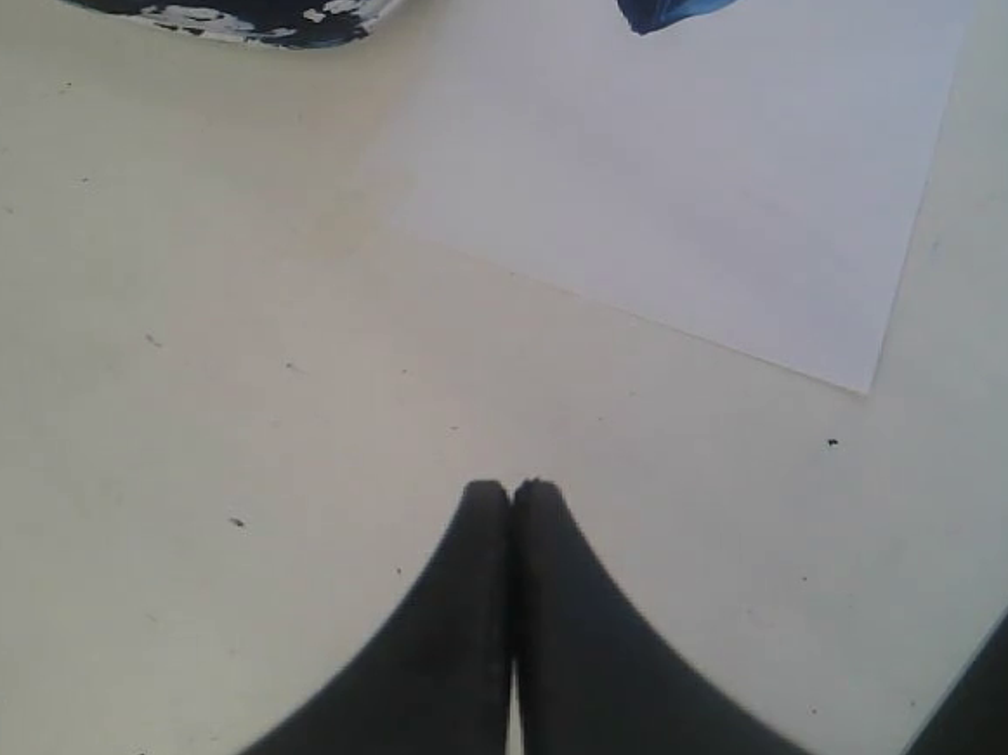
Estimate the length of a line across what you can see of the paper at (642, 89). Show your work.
Physical size ≈ 20.3 cm
Endpoints: (435, 34), (929, 167)
Size in pixels = √((929 − 435)² + (167 − 34)²) = 512 px
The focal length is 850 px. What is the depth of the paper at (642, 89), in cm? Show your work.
Distance = focal length × physical size ÷ size in pixels = 850 × 20.3 ÷ 512 = 33.7 cm
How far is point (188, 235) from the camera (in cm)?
33.8
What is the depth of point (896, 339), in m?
0.31
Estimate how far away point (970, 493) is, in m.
0.30
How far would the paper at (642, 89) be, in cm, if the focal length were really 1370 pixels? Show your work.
Distance = focal length × physical size ÷ size in pixels = 1370 × 20.3 ÷ 512 = 54.3 cm
